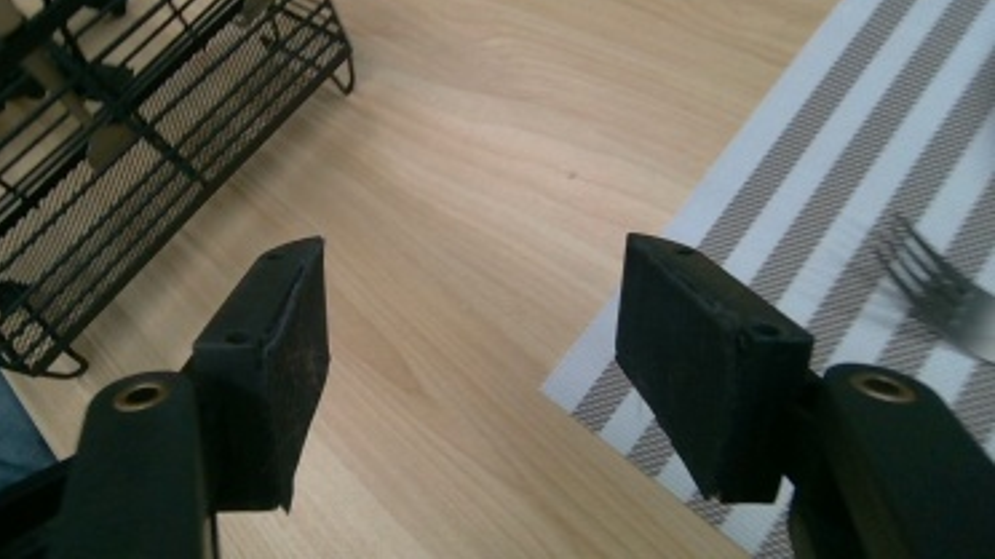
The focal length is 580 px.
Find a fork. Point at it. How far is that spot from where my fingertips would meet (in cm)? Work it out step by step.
Where the fingertips would meet: pixel (473, 271), depth: about 11.2 cm
Fork: pixel (940, 282), depth: about 20.1 cm
Forward = object depth - fingertip depth = 20.1 - 11.2 = 8.9 cm
Right of the fingertips: about 17.0 cm
Down from the fingertips: about 0.9 cm
Total distance = sqrt(forward^2 + right^2 + down^2) = sqrt(8.9^2 + 17.0^2 + 0.9^2) = 19.2 cm
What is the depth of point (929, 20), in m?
0.25
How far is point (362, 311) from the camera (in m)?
0.24
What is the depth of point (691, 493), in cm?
19.0
